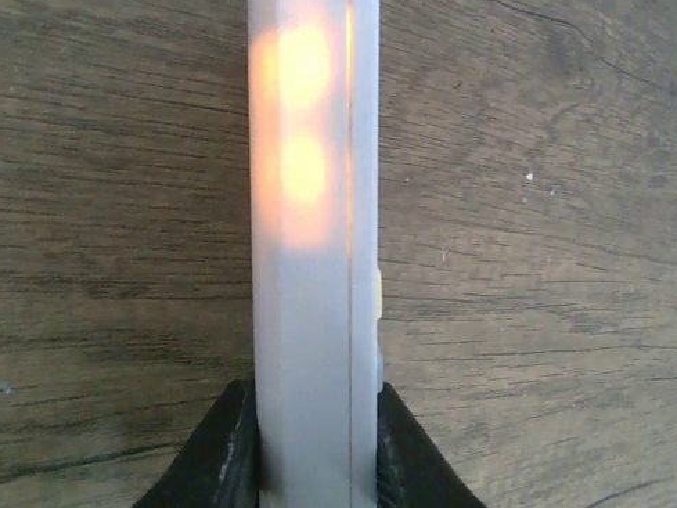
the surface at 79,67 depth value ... 0.092 m
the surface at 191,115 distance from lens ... 0.104 m
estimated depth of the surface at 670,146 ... 0.206 m
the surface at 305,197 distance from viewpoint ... 0.067 m
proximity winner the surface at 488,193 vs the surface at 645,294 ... the surface at 488,193
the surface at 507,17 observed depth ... 0.150 m
